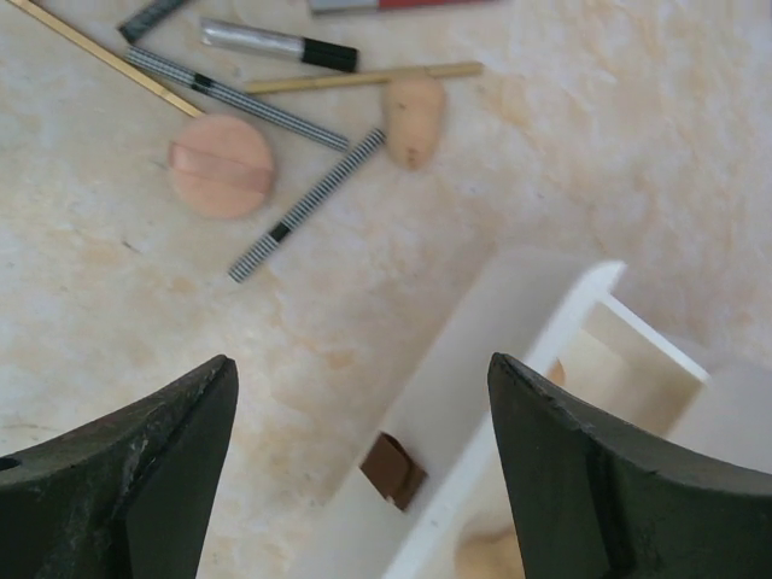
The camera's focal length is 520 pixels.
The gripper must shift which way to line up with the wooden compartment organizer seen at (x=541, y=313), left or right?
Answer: right
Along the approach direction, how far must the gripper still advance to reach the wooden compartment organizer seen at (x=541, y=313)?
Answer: 6.1 cm
